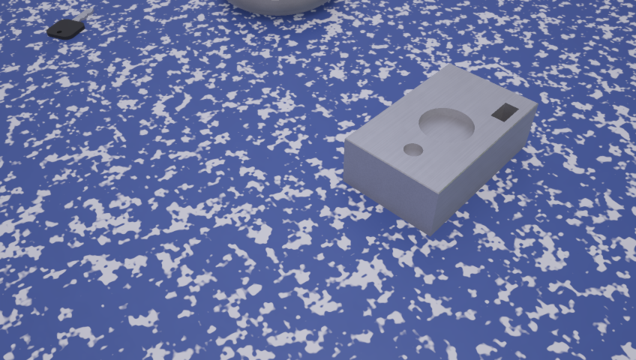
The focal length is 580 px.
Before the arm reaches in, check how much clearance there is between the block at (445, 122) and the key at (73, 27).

About 0.267 meters.

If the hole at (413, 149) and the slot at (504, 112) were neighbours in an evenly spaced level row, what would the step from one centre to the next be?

About 0.066 meters.

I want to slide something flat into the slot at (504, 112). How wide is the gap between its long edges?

About 0.009 meters.

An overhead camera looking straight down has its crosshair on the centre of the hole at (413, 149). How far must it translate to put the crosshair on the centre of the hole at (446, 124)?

About 0.030 meters.

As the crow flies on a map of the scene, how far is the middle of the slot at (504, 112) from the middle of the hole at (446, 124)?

About 0.038 meters.

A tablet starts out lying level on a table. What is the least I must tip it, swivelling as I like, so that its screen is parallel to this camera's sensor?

About 46°.

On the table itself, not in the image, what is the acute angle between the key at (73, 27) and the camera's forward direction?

About 22°.

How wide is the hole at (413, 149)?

About 0.011 meters.

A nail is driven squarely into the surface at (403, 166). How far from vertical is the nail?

About 1°.

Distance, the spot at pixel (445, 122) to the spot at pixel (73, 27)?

About 0.315 meters.

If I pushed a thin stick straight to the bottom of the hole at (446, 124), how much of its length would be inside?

About 0.006 meters.

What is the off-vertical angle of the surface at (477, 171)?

About 0°.

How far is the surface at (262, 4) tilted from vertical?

About 8°.

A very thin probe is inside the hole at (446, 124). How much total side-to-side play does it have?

About 0.032 meters.

